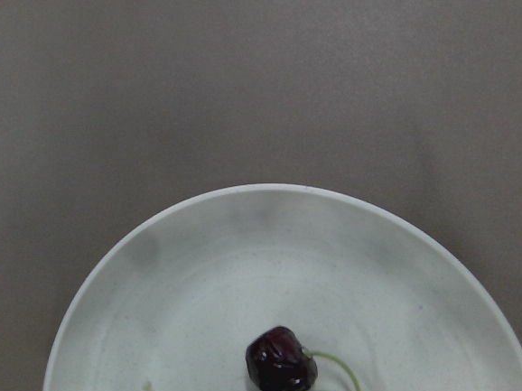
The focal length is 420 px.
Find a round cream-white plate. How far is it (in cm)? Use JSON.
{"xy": [172, 272], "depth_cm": 19.9}
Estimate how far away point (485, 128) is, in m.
0.188
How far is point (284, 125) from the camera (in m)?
0.207
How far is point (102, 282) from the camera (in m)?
0.190
